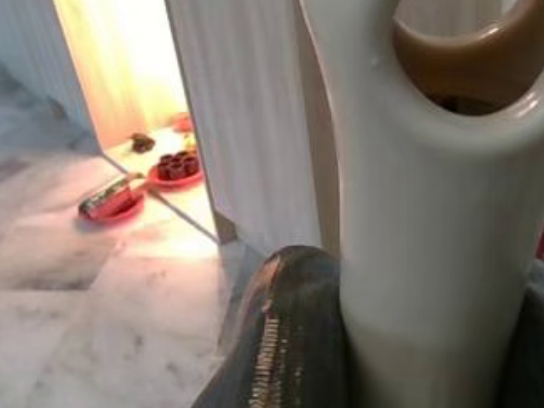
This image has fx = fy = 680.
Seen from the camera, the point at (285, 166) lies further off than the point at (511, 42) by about 1046 millimeters.
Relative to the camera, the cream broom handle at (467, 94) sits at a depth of 64 millimeters.
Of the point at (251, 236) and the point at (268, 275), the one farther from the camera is the point at (251, 236).
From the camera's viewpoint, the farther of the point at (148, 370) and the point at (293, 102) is the point at (148, 370).
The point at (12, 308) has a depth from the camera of 1392 millimeters.
